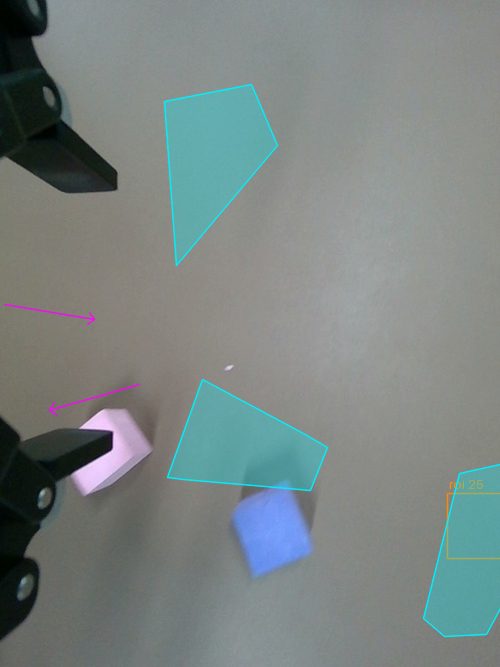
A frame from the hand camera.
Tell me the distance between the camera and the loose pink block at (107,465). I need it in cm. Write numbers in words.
forty-one centimetres

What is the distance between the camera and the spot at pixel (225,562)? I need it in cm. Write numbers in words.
forty-three centimetres

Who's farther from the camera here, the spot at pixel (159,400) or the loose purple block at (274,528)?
the spot at pixel (159,400)

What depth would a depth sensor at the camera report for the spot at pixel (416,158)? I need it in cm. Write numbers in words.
forty-nine centimetres

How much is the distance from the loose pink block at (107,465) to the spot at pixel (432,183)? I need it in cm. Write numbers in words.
forty-nine centimetres

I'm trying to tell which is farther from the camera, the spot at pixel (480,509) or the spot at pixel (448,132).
the spot at pixel (448,132)

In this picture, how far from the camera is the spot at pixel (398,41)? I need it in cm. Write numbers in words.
fifty-two centimetres

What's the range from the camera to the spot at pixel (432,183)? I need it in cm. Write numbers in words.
forty-eight centimetres

